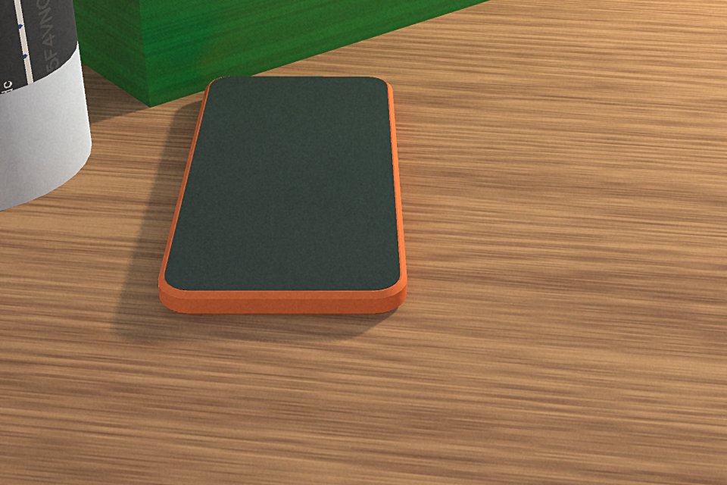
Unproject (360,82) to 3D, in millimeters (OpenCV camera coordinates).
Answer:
(-1, -62, 439)

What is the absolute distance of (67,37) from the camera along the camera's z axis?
0.374 meters

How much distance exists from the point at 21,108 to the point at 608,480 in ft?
0.704

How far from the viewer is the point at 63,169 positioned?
0.386m

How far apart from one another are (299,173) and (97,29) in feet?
0.417

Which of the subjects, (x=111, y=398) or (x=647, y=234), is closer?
(x=111, y=398)

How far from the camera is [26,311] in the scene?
32.5 cm

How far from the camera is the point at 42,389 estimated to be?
297mm

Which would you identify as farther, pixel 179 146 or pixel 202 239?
pixel 179 146

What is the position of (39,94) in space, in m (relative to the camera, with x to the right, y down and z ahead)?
(-0.104, -0.048, 0.365)

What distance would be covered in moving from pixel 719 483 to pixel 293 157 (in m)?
0.182

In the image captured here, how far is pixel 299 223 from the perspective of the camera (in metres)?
0.351

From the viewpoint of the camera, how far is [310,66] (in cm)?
47.2

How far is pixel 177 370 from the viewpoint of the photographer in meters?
0.304

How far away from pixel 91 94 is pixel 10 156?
0.287 ft

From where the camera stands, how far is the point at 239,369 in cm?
30.4

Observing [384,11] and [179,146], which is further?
[384,11]

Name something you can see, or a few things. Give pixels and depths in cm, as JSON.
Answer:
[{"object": "phone", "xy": [289, 201], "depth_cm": 36.3}]
